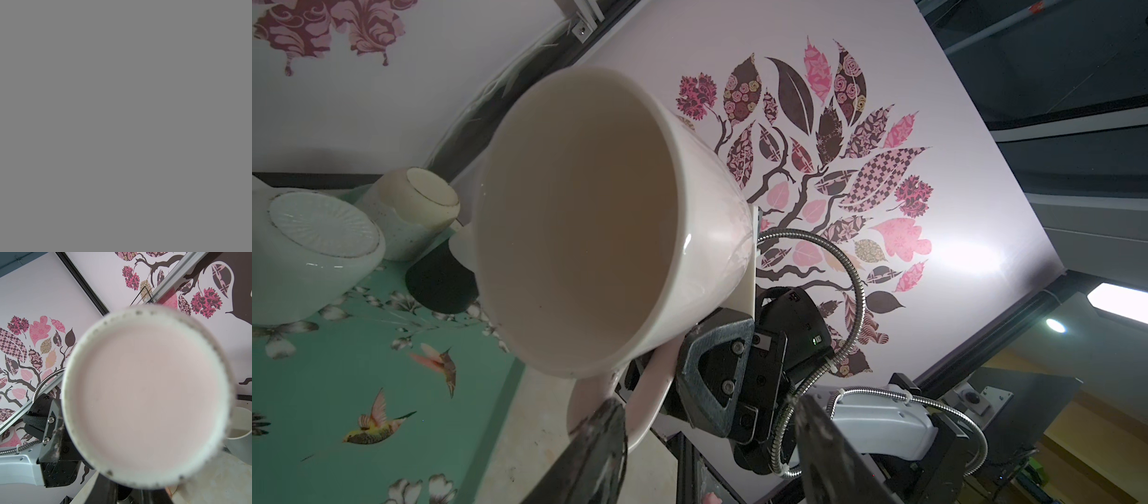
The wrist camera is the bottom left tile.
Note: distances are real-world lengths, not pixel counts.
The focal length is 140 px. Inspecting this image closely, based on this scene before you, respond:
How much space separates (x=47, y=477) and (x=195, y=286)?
0.55 m

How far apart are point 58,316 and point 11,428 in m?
0.54

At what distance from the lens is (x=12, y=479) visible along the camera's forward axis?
0.28 meters

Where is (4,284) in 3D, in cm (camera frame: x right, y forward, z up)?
(-56.3, 64.5, 40.8)

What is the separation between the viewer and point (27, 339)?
678 millimetres

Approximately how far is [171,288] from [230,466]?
1.581ft

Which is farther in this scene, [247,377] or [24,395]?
[24,395]

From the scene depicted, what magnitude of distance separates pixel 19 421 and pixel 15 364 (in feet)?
0.81

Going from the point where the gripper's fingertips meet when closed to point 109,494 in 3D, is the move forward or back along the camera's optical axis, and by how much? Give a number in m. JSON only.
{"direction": "back", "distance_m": 0.037}

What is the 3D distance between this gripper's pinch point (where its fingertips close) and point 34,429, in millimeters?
235

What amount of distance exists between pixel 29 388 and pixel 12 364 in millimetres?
128

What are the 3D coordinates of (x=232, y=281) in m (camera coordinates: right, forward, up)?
(0.250, 0.317, 0.211)

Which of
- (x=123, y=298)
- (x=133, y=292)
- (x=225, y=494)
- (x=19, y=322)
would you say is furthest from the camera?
(x=19, y=322)

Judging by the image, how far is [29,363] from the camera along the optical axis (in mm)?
680

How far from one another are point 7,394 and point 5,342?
0.731 feet

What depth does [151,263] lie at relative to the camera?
42.3 cm

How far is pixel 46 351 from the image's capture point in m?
0.70

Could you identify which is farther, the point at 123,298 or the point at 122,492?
the point at 123,298

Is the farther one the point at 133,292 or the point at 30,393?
the point at 30,393

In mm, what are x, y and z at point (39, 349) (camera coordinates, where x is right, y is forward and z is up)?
(-425, 693, 131)

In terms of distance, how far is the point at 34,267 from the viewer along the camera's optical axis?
68.4 centimetres

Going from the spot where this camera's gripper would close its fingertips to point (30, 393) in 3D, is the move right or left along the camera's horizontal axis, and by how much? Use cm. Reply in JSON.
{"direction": "left", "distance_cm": 45.3}

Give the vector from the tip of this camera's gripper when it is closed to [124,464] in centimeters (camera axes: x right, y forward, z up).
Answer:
(-0.1, -3.7, 1.3)

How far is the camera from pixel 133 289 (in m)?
0.55

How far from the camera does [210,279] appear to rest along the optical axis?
34.6cm

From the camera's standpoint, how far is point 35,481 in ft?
0.91

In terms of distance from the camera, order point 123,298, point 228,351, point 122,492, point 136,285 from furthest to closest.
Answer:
point 123,298 > point 136,285 > point 228,351 > point 122,492
